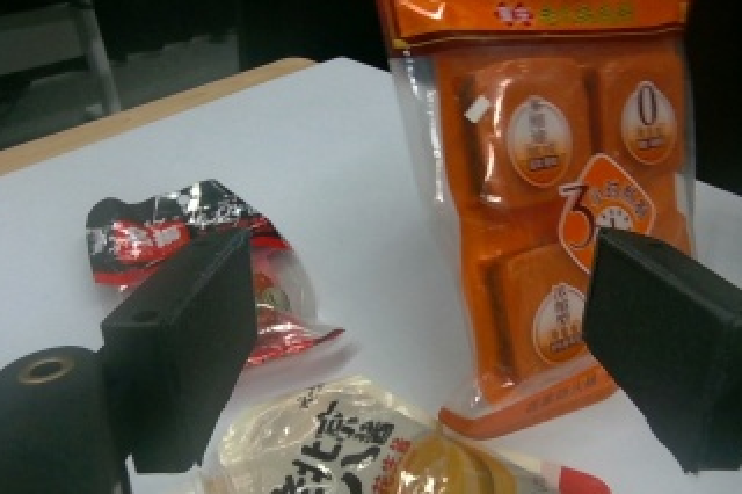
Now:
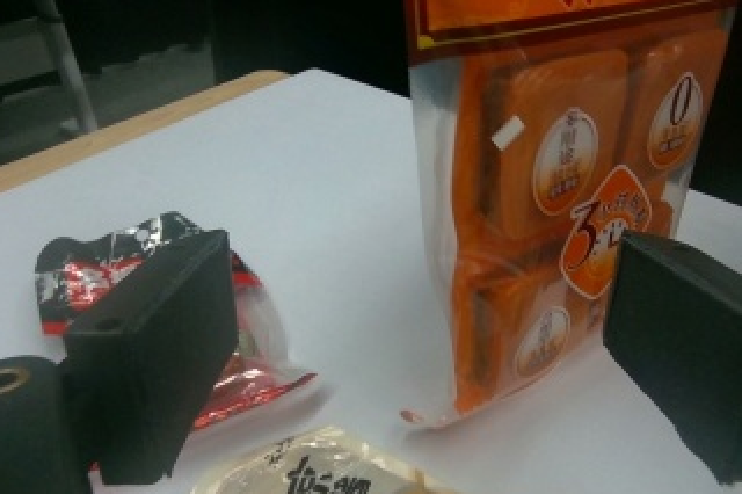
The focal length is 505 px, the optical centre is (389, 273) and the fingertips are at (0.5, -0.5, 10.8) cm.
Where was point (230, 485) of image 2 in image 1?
[266, 422]
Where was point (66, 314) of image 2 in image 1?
[114, 266]
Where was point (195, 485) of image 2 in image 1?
[234, 421]
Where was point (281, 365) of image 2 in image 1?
[311, 321]
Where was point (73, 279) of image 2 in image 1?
[120, 236]
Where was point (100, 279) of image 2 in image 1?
[145, 237]
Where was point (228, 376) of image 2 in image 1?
[264, 326]
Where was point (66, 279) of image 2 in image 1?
[114, 235]
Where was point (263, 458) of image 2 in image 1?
[295, 400]
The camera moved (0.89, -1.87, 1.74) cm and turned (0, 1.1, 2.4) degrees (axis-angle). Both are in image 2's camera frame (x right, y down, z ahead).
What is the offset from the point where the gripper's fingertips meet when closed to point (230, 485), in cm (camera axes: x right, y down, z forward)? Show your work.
Match in image 1: (266, 422)
Lens distortion: small
Without the rotation = (266, 422) rotated by (0, -1.1, -2.4) degrees = (262, 428)
Parallax in y = 428 - 485 = -57 px
Pixels from centre = 428 - 273 = 155 px
Depth = (focal length × move down - pixels from centre × move ahead) / parallax = (505 × (-1.87) - 155 × 1.74) / (-57) = (-944.35 - 269.7) / (-57) = -1214.05 / (-57) = 21.3 cm
Right of the camera = (x - centre x) × depth / focal length = (230 - 389) × 21.3 / 505 = -6.7 cm
Down from the camera = (y - centre y) × depth / focal length = (485 - 273) × 21.3 / 505 = 8.9 cm
From the fingertips = (right, down, depth) - fingertips = (-6.7, 8.9, 21.3) - (0.5, -0.5, 10.8) = (-7.2, 9.4, 10.5) cm
If I closed now, would that point be between the fingertips? no
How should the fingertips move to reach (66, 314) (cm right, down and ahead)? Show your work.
Match in image 1: (114, 266)
Lens distortion: small
Without the rotation = (114, 266) rotated by (0, -1.1, -2.4) degrees = (101, 278)
Parallax in y = 278 - 314 = -36 px
Pixels from centre = 278 - 273 = 5 px
Depth = (focal length × move down - pixels from centre × move ahead) / parallax = (505 × (-1.87) - 5 × 1.74) / (-36) = (-944.35 - 8.7) / (-36) = -953.05 / (-36) = 26.5 cm
Right of the camera ≈ -17.1 cm
Down from the camera ≈ 2.1 cm
From the fingertips = (right, down, depth) - fingertips = (-17.1, 2.1, 26.5) - (0.5, -0.5, 10.8) = (-17.6, 2.6, 15.7) cm
If I closed now, would that point be between the fingertips? no
